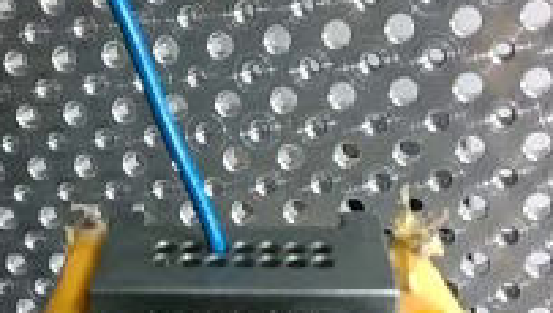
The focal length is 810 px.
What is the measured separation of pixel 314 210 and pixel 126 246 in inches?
6.64

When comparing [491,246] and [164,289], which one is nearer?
[164,289]

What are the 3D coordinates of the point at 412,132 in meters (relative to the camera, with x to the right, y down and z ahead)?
(0.044, -0.008, 0.270)

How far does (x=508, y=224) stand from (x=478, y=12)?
0.228 feet

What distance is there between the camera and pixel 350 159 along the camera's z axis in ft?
0.921

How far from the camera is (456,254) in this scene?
0.913ft

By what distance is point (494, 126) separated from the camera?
10.38 inches

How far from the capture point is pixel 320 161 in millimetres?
281

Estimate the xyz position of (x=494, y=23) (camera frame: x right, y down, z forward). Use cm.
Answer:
(6.6, -4.0, 25.5)

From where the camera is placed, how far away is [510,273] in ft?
0.903

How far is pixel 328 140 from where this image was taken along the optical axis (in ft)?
0.912

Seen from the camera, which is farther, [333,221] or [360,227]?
[333,221]

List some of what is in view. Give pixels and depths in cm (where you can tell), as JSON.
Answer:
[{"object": "grey connector block", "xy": [238, 298], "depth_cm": 11.1}, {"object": "blue cable", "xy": [148, 77]}]

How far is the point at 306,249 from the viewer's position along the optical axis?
120mm

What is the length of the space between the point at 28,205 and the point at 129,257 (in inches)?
8.34

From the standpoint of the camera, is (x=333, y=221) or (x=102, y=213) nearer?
(x=333, y=221)

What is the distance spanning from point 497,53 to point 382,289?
6.51 inches

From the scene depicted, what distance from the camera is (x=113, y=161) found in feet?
0.989
